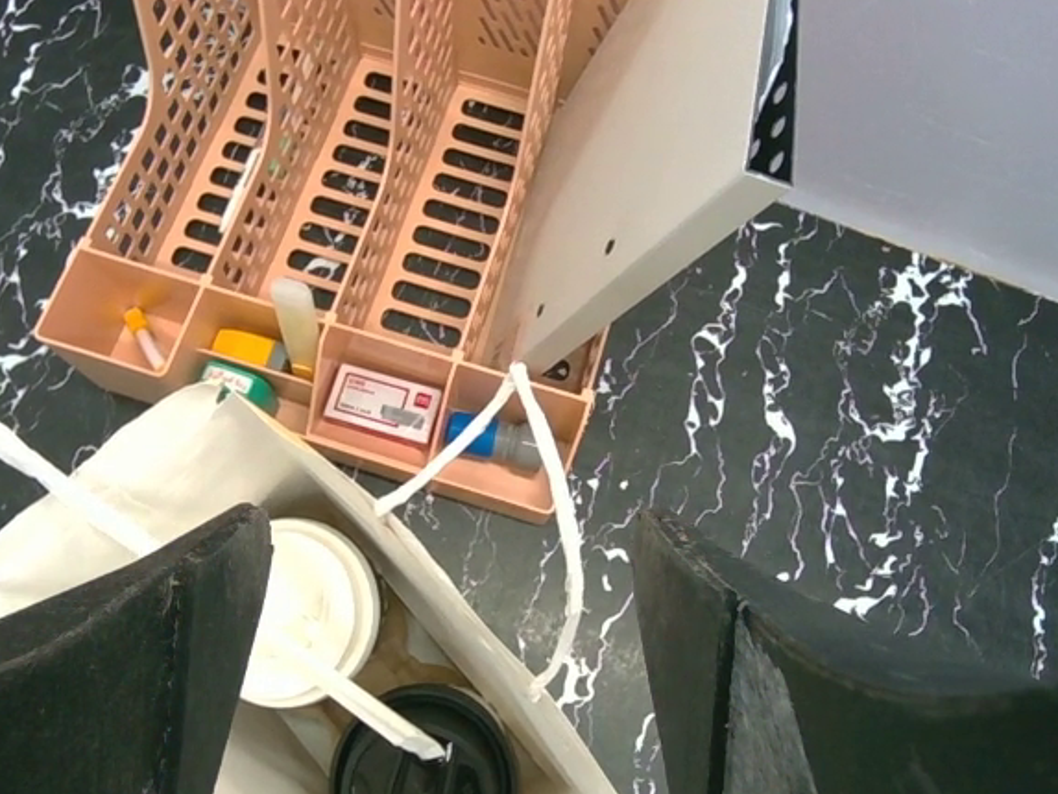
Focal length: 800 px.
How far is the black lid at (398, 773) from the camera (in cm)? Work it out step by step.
Physical size ≈ 8.4 cm
Opposite edges: (333, 773), (516, 773)
Size in the image = 516 − 333 = 183 px
Depth = focal length × physical size ÷ size in the image = 800 × 8.4 ÷ 183 = 36.7 cm
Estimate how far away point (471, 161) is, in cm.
61.4
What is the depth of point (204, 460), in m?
0.305
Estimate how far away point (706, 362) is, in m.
0.578
